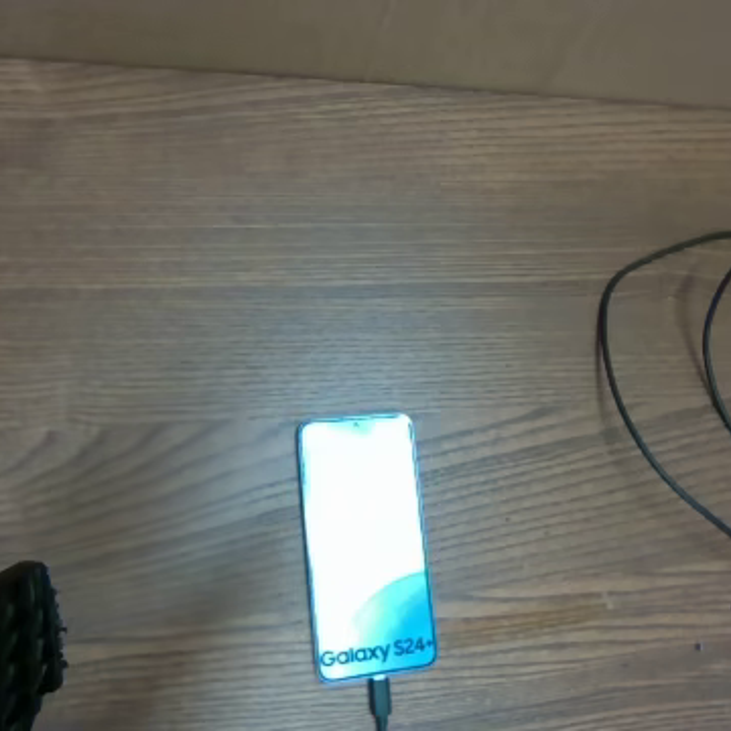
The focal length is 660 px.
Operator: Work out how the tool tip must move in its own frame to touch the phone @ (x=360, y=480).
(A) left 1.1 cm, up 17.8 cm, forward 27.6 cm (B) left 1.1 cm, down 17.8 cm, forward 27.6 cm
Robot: (B) left 1.1 cm, down 17.8 cm, forward 27.6 cm
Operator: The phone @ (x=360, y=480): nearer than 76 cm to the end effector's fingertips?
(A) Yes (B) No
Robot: (A) Yes
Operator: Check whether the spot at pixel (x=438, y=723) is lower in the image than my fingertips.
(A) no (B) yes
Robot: (B) yes
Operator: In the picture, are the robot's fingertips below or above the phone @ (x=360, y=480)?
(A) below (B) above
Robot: (A) below
